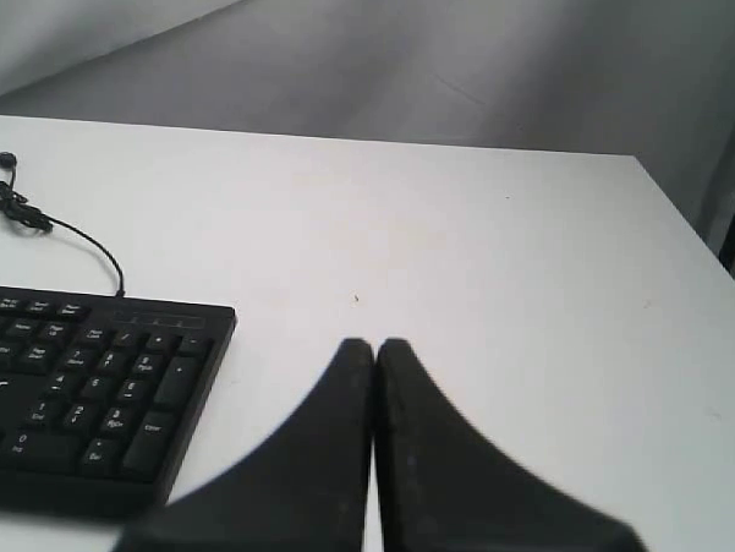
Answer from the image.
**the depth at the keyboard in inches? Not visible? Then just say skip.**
12.6 inches.

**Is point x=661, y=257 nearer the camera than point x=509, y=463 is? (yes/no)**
No.

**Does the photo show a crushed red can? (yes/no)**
No.

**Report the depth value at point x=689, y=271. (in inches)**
19.6 inches.

